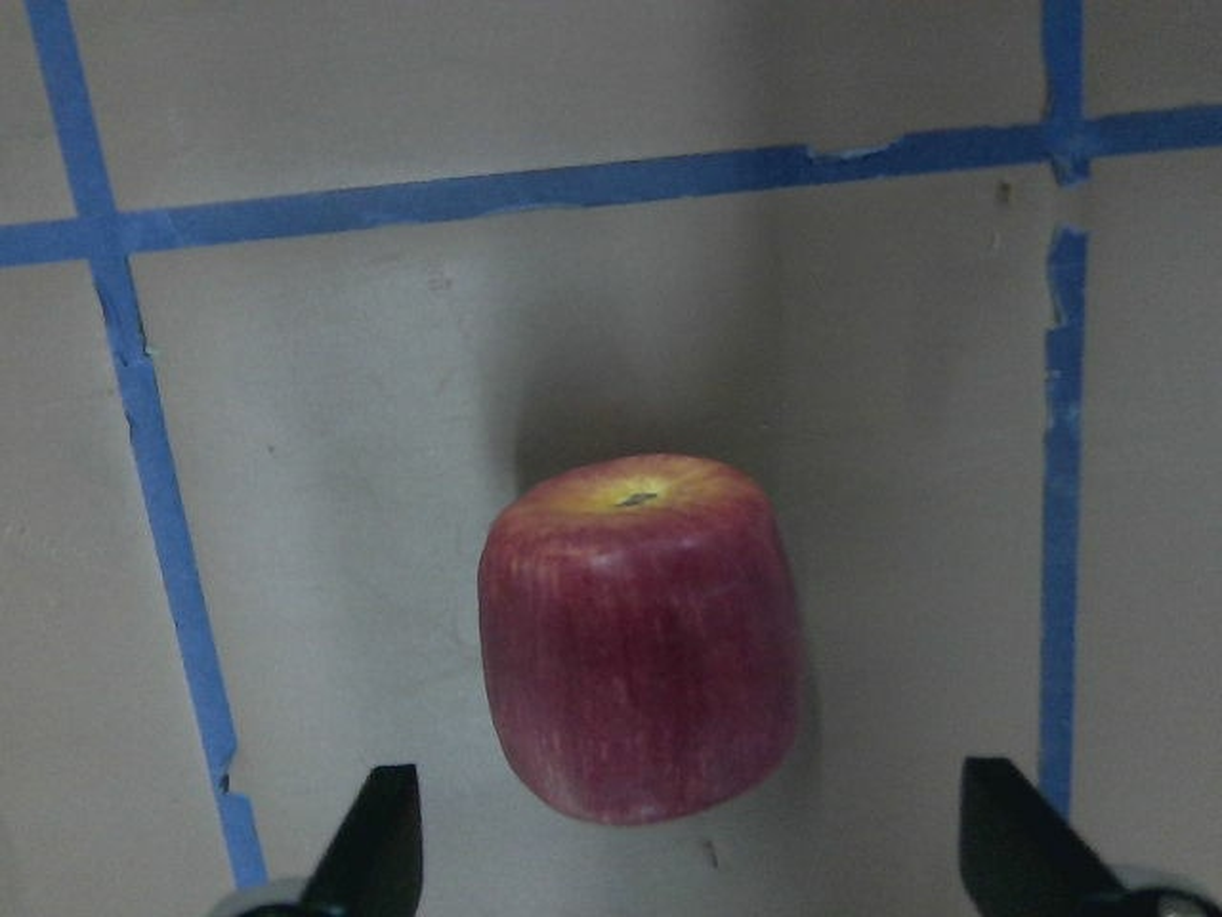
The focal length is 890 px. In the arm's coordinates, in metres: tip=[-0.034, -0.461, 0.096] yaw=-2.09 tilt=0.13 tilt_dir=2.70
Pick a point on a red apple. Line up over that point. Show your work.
Red apple: at (642, 631)
Where the gripper would land: (679, 738)
Offset right in the picture: about -0.007 m
Offset up in the picture: about 0.022 m
Picture right, in the arm's axes = (cos(yaw), sin(yaw)) = (cos(-2.09), sin(-2.09)) = (-0.496, -0.868)
Picture up, in the arm's axes = (-sin(yaw), cos(yaw)) = (0.868, -0.496)
Move = offset right * picture right + offset up * picture up = -0.007 * (-0.496, -0.868) + 0.022 * (0.868, -0.496) = (0.023, -0.005) m
Goal = tip + move = (-0.034, -0.461) + (0.023, -0.005) = (-0.011, -0.466) m
Length of the move = sqrt(0.023^2 + (-0.005)^2) = 0.024 m
Lined up already (within 0.02 m)? 0.024 >= 0.02, so no
